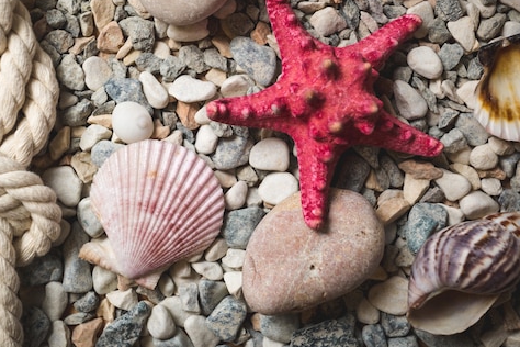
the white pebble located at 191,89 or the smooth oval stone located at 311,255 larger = The smooth oval stone
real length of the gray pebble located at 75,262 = 0.03 metres
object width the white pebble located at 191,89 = 0.01 metres
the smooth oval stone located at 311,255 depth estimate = 0.31 metres
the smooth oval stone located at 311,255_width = 0.04 metres
